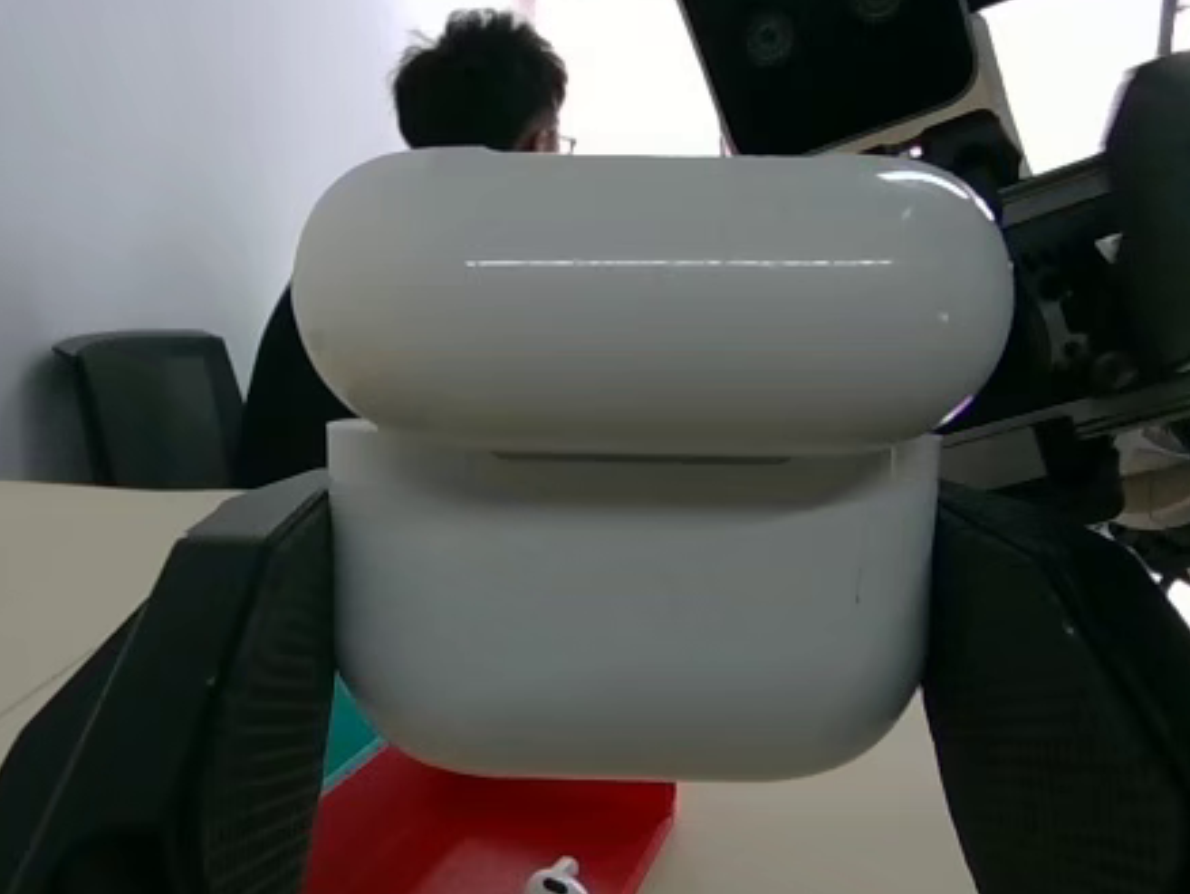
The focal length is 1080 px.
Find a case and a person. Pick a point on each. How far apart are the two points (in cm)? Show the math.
Case: at (634, 599), depth ≈ 8.5 cm
Person: at (474, 85), depth ≈ 106.7 cm
Gap across the image ≈ 37.7 cm
Depth gap = 106.7 - 8.5 = 98.2 cm
Straight-line distance = sqrt(gap across the image^2 + depth gap^2) = sqrt(37.7^2 + 98.2^2) = 105.2 cm
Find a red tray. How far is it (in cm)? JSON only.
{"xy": [501, 857], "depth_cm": 33.8}
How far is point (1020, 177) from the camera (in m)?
0.170
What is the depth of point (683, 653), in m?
0.085
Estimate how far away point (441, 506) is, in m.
0.086
